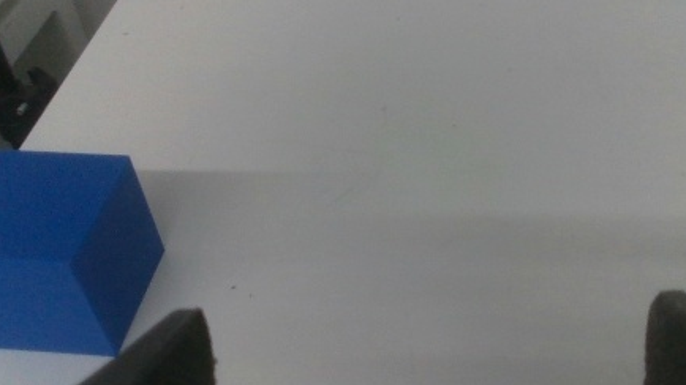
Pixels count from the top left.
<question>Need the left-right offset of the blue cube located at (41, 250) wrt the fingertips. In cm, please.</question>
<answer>Left: 11.4 centimeters.</answer>
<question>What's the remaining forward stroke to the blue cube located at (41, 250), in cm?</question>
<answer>9.0 centimeters.</answer>
